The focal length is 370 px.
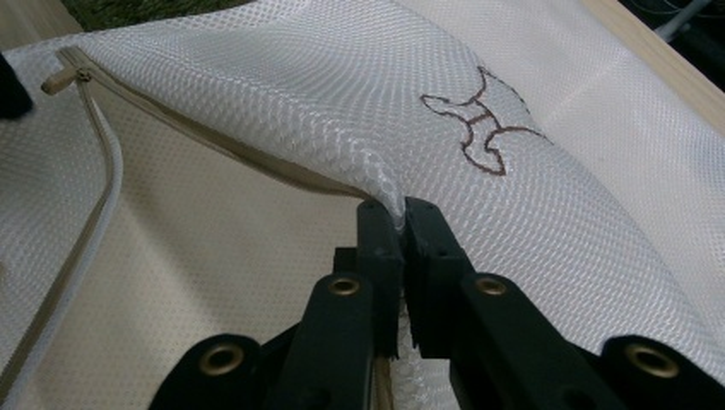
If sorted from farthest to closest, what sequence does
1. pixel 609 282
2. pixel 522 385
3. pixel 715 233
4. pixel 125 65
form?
pixel 715 233, pixel 609 282, pixel 125 65, pixel 522 385

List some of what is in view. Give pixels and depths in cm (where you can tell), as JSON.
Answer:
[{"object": "zipper", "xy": [82, 76], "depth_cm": 18.4}, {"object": "mesh bag", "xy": [342, 94]}]

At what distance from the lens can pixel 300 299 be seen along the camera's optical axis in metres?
0.200

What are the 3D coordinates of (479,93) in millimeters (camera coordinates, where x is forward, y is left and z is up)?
(245, -78, 75)

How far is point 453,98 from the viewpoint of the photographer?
0.235 metres

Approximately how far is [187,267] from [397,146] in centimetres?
13.0

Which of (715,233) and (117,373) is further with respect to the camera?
(715,233)

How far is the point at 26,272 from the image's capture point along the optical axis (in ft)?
0.578

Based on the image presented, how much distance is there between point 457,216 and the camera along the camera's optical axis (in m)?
0.194

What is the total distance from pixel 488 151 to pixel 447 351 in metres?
0.161

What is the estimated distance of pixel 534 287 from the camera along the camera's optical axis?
19.9 centimetres

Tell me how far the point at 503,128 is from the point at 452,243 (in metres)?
0.173

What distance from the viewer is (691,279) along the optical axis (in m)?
0.264

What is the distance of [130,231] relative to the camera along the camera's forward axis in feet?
0.654

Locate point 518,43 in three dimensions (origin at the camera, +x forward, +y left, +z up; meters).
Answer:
(0.312, -0.134, 0.138)

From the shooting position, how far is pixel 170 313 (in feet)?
0.621

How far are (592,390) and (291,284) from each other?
17.0 centimetres

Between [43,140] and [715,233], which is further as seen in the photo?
[715,233]
